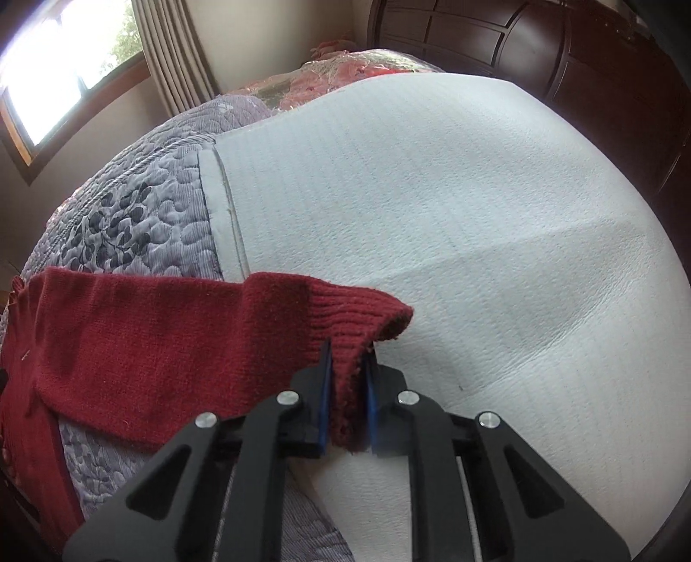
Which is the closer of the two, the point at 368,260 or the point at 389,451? That's the point at 389,451.
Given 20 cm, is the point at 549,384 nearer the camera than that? yes
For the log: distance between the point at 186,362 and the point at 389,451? 13.4 cm or so.
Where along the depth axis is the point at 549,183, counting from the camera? Its depth is about 14.0 cm.
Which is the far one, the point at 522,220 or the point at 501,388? I think the point at 522,220.
